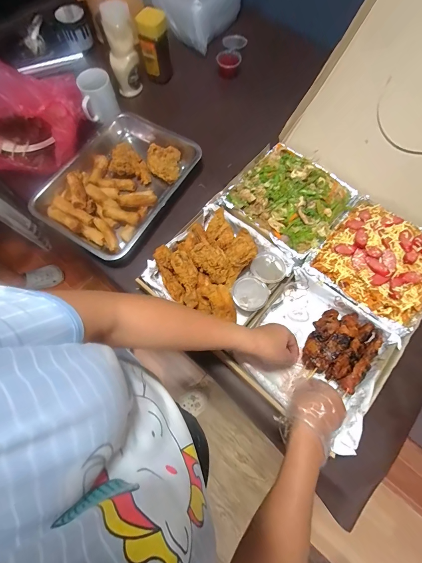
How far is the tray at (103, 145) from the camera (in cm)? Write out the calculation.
Edge pixels: (157, 124), (69, 239)
True span ≈ 34.1 cm
Span in pixels = √((157 - 69)² + (239 - 124)²) = 145 px
Focal length ≈ 270 px
Depth = focal length × true span / span in pixels = 270 × 34.1 / 145 = 63.5 cm
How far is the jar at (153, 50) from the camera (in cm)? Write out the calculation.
Edge pixels: (147, 6), (163, 84)
True span ≈ 21.3 cm
Span in pixels = √((163 - 147)² + (84 - 6)²) = 80 px
Depth = focal length × true span / span in pixels = 270 × 21.3 / 80 = 71.9 cm
